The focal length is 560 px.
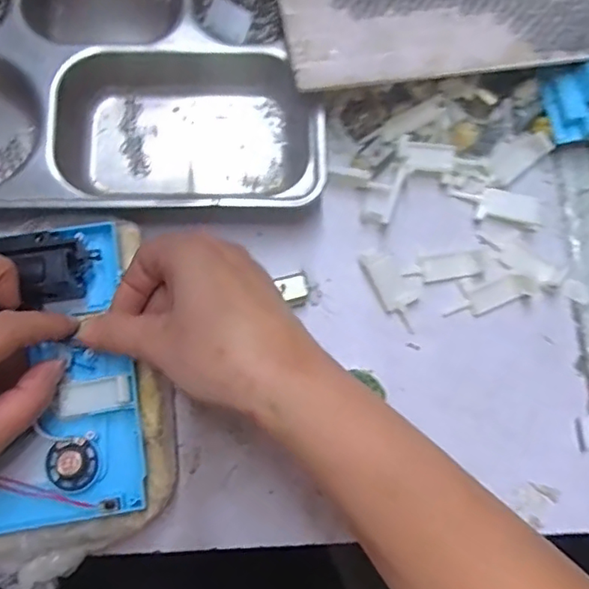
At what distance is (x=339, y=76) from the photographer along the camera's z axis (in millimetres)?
338

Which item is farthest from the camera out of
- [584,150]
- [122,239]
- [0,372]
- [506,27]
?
[584,150]

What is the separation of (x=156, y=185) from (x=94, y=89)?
0.241 ft

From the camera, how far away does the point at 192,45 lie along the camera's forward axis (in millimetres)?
358

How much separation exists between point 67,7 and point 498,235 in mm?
337

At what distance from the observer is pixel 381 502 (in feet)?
0.73

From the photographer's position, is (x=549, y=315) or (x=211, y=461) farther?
(x=549, y=315)

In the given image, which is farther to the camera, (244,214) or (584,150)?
(584,150)

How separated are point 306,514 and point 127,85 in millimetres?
304

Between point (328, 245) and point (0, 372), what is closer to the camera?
point (0, 372)

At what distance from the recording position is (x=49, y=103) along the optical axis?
0.33 metres

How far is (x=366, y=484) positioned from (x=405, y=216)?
0.21 meters

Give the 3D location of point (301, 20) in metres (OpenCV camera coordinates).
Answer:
(0.004, -0.169, 0.342)

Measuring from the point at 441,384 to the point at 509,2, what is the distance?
244mm

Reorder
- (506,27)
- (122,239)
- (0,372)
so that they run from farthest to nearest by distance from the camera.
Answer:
(506,27)
(122,239)
(0,372)

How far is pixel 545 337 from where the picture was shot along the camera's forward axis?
38.0 cm

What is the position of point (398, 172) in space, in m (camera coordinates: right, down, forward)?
(0.067, -0.080, 0.372)

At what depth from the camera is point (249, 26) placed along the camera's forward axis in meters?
0.37

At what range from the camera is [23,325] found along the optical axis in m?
0.26

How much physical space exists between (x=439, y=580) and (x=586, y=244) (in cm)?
26.6

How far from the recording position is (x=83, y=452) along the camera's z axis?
0.981 feet

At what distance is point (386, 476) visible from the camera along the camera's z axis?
0.22 meters

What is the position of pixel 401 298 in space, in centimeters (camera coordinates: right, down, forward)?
(6.8, 0.2, 36.6)
